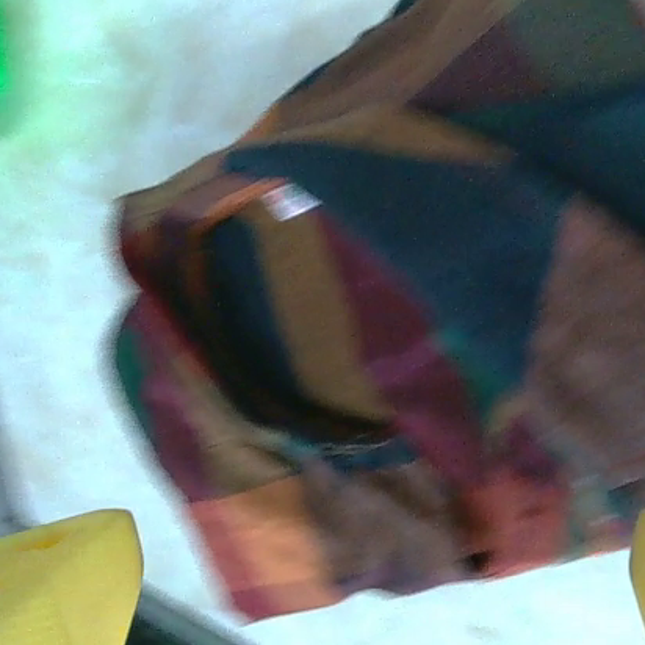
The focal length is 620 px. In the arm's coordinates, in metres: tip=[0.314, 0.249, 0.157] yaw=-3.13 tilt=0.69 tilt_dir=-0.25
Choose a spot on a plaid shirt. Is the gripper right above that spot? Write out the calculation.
Plaid shirt: at (476, 334)
Going straight down, the gripper lands at: (597, 365)
Error right in the image ~ -0.028 m
Error up in the image ~ 0.007 m
Image right, in the arm's axes = (cos(yaw), sin(yaw)) = (cos(-3.13), sin(-3.13)) = (-1.000, -0.012)
Image up, in the arm's axes = (-sin(yaw), cos(yaw)) = (0.012, -1.000)
Move = error right * image right + error up * image up = -0.028 * (-1.000, -0.012) + 0.007 * (0.012, -1.000) = (0.028, -0.007) m
New position = tip + move = (0.314, 0.249) + (0.028, -0.007) = (0.342, 0.242) m
Length of the move = sqrt(0.028**2 + (-0.007)**2) = 0.029 m
Lined up (within 0.02 m)? 0.029 >= 0.02, so no
